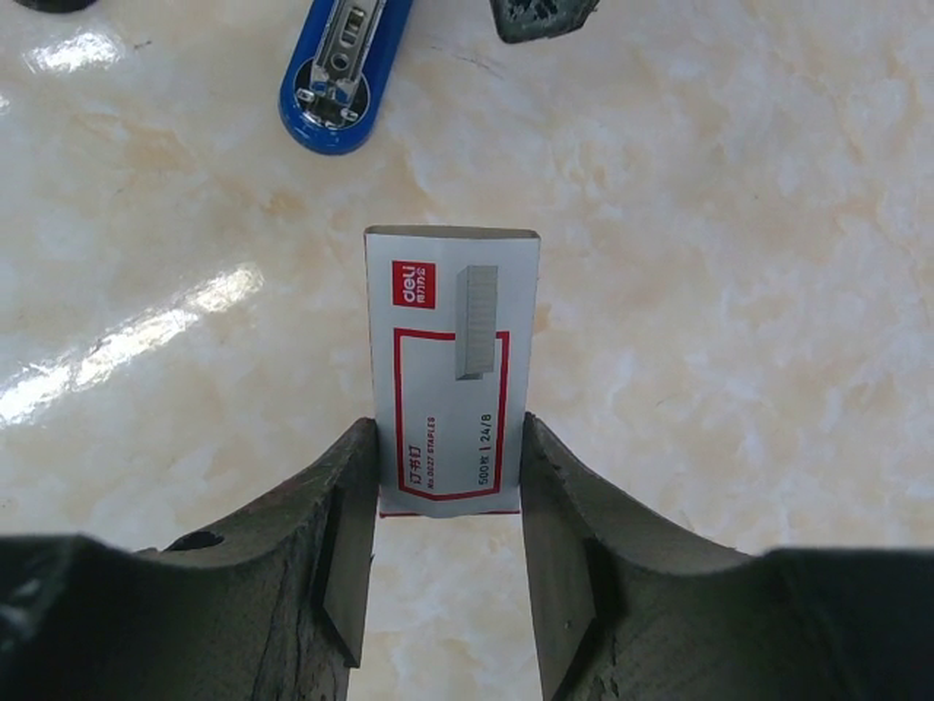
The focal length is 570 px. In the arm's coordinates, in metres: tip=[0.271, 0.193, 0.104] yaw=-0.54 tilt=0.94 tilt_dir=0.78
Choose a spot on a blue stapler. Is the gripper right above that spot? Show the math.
Blue stapler: at (336, 79)
Spot straight below the gripper: (452, 432)
Offset right in the image ≈ -0.025 m
Offset up in the image ≈ 0.116 m
Image right, in the arm's axes = (cos(yaw), sin(yaw)) = (cos(-0.54), sin(-0.54)) = (0.858, -0.514)
Image up, in the arm's axes = (-sin(yaw), cos(yaw)) = (0.514, 0.858)
Move = offset right × image right + offset up × image up = -0.025 × (0.858, -0.514) + 0.116 × (0.514, 0.858) = (0.038, 0.112) m
New position = tip + move = (0.271, 0.193) + (0.038, 0.112) = (0.309, 0.305) m
Distance to move = √(0.038² + 0.112²) = 0.118 m
Lined up (within 0.02 m)? 0.118 ≥ 0.02, so no
